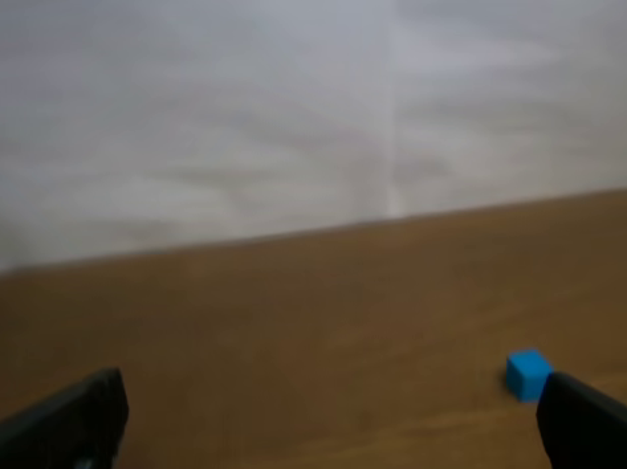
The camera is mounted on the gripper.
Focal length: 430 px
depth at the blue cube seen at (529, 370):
35.1 cm.
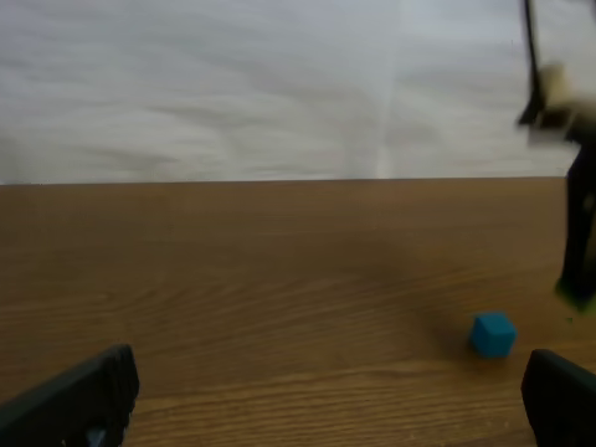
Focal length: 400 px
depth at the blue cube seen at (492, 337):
33.8 cm.
